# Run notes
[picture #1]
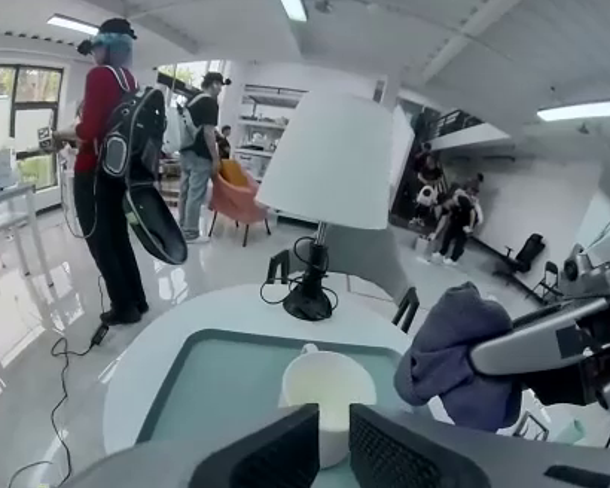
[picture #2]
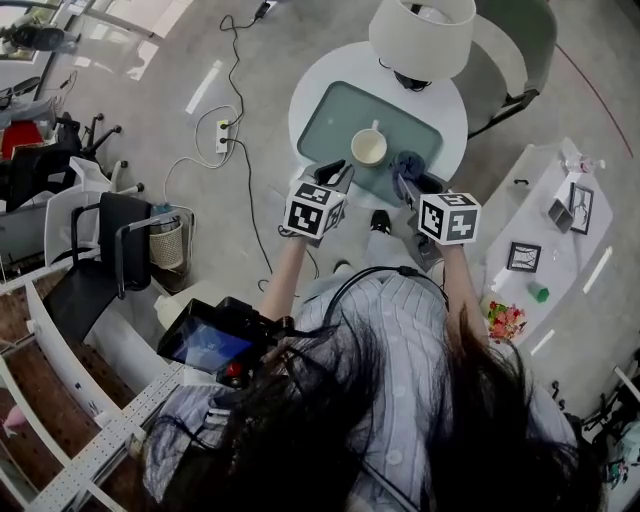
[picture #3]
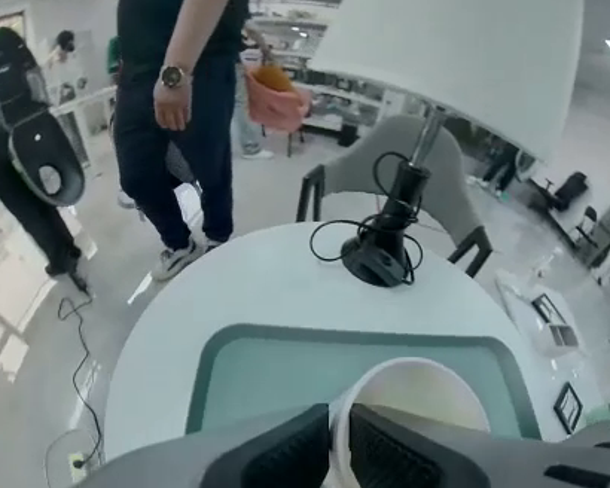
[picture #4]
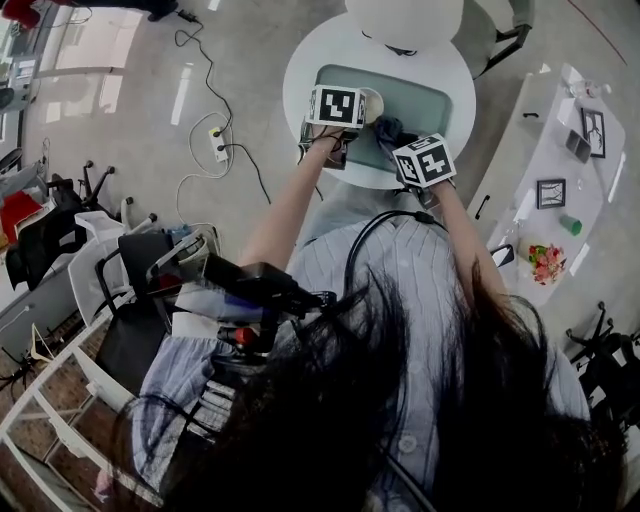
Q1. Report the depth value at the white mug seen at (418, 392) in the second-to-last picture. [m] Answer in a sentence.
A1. The camera is 0.11 meters from the white mug seen at (418, 392) in the second-to-last picture.

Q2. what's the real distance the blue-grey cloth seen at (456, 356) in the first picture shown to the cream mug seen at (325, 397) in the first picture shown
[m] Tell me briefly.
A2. Roughly 0.11 meters.

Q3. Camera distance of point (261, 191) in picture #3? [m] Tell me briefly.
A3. Maybe 1.77 meters.

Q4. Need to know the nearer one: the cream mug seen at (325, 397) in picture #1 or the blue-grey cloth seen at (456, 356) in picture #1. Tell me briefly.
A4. Going with the blue-grey cloth.

